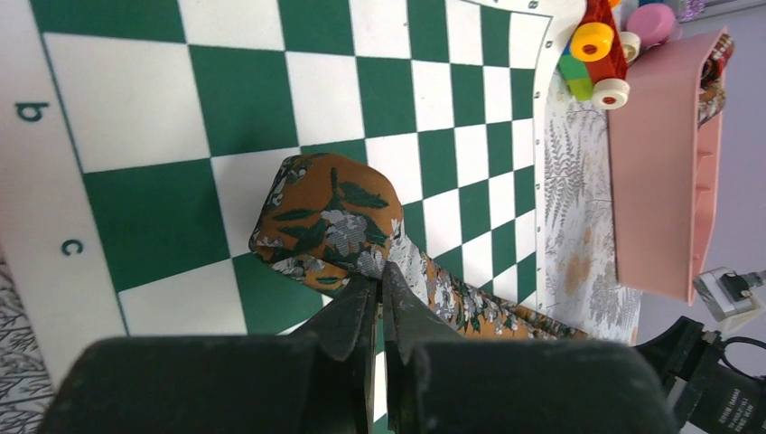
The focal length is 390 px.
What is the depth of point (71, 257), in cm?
11.0
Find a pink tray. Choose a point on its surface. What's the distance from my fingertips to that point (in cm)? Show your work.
Where the fingertips would meet: at (379, 270), depth ≈ 14.9 cm
Pink tray: at (663, 151), depth ≈ 42.2 cm
Forward = object depth - fingertip depth = 42.2 - 14.9 = 27.3 cm
Right of the fingertips ≈ 30.8 cm
Down from the fingertips ≈ -9.5 cm
Distance = sqrt(forward^2 + right^2 + down^2) = sqrt(27.3^2 + 30.8^2 + (-9.5)^2) = 42.2 cm
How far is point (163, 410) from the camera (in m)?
0.030
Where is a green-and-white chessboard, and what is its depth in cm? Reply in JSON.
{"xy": [166, 94], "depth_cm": 12.3}
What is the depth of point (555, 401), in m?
0.031
